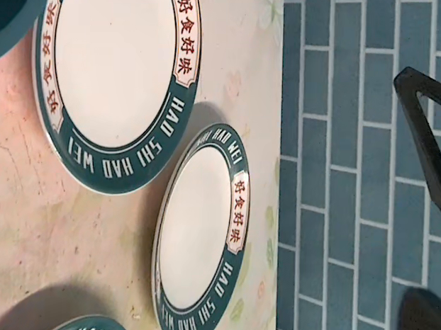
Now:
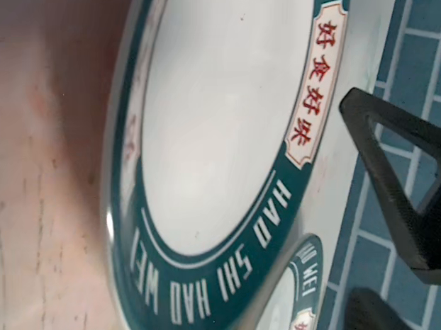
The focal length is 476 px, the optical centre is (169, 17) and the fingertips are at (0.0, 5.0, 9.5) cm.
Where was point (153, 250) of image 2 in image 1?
[85, 146]
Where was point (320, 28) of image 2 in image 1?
[179, 2]
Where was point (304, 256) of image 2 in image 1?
[221, 138]
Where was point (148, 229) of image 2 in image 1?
[79, 137]
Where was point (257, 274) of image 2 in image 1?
[166, 150]
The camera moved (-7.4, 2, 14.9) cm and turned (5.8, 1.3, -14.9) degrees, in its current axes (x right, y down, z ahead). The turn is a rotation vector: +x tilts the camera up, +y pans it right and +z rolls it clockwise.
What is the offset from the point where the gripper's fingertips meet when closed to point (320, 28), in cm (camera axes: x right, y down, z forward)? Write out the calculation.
In image 1: (179, 2)
Lens distortion: small
With the camera's turn undone = (179, 2) rotated by (-5.8, -1.3, 14.9) degrees = (166, 51)
Disparity in x = 166 - 320 = -154 px
Pixels from centre = 166 - 169 = -3 px
Depth = (focal length * move right - pixels from centre * move ahead) / disparity = (476 * (-7.4) - (-3) * 14.9) / (-154) = (-3522.4 - (-44.7)) / (-154) = -3477.7 / (-154) = 22.6 cm
Right of the camera = (x - centre x) * depth / focal length = (320 - 169) * 22.6 / 476 = 7.2 cm
Down from the camera = (y - centre y) * depth / focal length = (28 - 17) * 22.6 / 476 = 0.5 cm
Offset = (right, down, depth) - fingertips = (7.2, 0.5, 22.6) - (0.0, 5.0, 9.5) = (7.2, -4.5, 13.1) cm
Between the fingers? no
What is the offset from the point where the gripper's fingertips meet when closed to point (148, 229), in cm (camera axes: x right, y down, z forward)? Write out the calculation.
In image 1: (79, 137)
Lens distortion: small
With the camera's turn undone = (79, 137) rotated by (-5.8, -1.3, 14.9) degrees = (30, 160)
Disparity in x = 30 - 148 = -118 px
Pixels from centre = 30 - 169 = -139 px
Depth = (focal length * move right - pixels from centre * move ahead) / disparity = (476 * (-7.4) - (-139) * 14.9) / (-118) = (-3522.4 - (-2071.1)) / (-118) = -1451.3 / (-118) = 12.3 cm
Right of the camera ~ -0.5 cm
Down from the camera ~ 5.1 cm
Offset = (right, down, depth) - fingertips = (-0.5, 5.1, 12.3) - (0.0, 5.0, 9.5) = (-0.5, 0.1, 2.8) cm
Between the fingers? no
